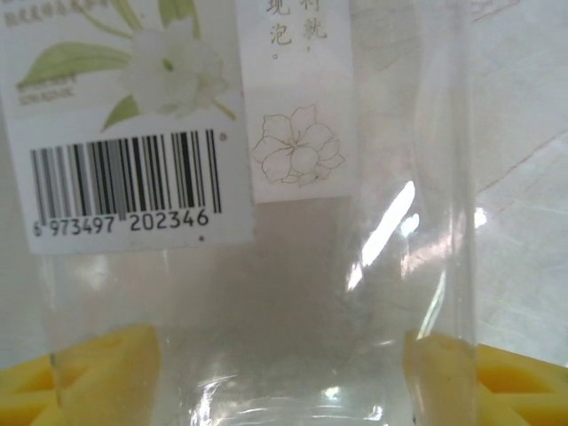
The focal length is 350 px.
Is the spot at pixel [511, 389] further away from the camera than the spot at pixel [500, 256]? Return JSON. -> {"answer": false}
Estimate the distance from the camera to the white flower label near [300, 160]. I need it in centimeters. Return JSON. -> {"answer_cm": 10.4}
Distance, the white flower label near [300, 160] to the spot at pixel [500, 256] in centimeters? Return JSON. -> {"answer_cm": 6.9}
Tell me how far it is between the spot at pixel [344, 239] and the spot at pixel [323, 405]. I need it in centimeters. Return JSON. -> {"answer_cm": 5.4}
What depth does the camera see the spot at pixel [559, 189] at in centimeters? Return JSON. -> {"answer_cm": 10.6}
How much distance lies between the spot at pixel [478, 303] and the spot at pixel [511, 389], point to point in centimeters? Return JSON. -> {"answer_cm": 4.1}
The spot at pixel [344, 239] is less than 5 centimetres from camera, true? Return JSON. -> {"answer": false}
